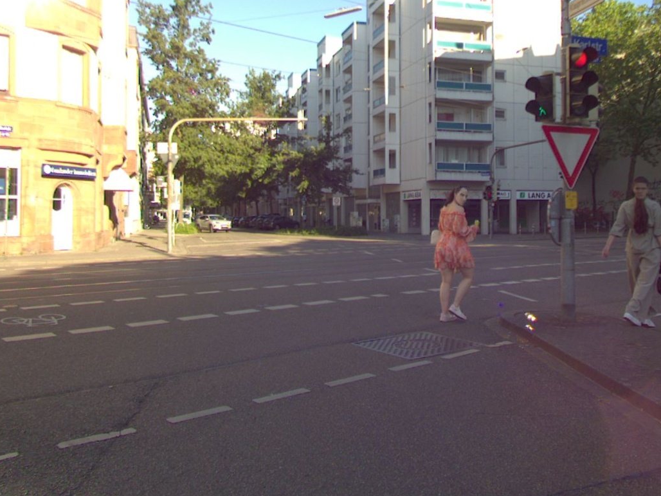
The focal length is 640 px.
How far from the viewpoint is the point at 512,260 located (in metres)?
20.4

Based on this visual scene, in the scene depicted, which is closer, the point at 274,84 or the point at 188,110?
the point at 188,110

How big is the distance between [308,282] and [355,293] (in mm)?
2376

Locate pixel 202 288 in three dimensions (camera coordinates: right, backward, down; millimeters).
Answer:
(-2520, -12776, 758)

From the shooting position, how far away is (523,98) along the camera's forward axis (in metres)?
46.3

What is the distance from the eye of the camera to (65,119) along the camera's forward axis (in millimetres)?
22251

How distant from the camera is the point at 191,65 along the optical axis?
56743 millimetres

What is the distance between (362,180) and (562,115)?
1784 cm

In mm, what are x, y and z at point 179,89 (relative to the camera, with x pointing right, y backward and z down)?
(-12922, -54367, -13191)

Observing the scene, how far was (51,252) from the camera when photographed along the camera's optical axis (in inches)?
885

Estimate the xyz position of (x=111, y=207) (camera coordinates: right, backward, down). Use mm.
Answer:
(-10918, -32167, -1997)

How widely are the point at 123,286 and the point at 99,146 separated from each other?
14.4 meters

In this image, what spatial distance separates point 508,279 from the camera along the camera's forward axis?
1411cm

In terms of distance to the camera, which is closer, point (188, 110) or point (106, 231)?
point (106, 231)

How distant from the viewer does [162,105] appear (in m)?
51.4

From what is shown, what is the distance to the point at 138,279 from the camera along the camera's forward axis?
14829 mm

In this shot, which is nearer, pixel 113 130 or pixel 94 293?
pixel 94 293

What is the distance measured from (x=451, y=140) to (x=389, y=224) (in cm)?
1066

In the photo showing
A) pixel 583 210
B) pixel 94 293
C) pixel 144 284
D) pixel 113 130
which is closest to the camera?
pixel 94 293

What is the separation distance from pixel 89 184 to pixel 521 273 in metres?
16.4

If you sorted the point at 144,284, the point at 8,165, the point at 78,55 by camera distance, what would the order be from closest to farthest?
the point at 144,284, the point at 8,165, the point at 78,55

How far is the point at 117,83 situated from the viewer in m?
27.6

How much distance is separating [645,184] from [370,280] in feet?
23.6
